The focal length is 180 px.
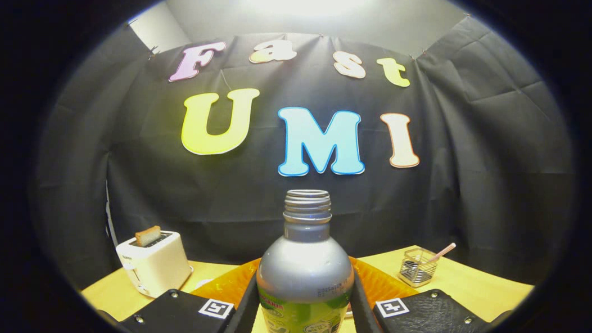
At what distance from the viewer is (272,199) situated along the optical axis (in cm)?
60.2

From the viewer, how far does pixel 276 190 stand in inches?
23.99

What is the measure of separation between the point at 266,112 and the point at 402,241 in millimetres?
829

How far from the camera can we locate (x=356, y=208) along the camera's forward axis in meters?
0.637

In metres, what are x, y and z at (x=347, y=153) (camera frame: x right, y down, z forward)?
(0.192, -0.060, 0.671)

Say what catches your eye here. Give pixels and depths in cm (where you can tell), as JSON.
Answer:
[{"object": "white toaster", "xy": [154, 261]}, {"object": "wooden table", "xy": [481, 292]}, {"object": "silver bottle", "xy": [306, 282], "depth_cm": 7.7}, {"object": "small wire basket", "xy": [419, 266]}, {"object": "orange mat", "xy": [384, 284], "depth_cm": 7.9}]

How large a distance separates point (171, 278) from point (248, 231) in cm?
32.7

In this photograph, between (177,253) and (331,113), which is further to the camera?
(331,113)

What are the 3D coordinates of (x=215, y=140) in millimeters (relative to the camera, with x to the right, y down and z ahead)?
(-284, -112, 602)

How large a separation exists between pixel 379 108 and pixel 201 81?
81.0 centimetres

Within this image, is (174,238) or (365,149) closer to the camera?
(174,238)

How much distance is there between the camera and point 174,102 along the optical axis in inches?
24.05

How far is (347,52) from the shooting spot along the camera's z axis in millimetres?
822

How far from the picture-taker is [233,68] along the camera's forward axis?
693mm

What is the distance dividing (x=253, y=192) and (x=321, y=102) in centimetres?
47.4

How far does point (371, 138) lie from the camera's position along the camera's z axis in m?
0.705

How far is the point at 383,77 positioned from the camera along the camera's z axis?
2.663 ft

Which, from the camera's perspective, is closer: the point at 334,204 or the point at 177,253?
the point at 177,253
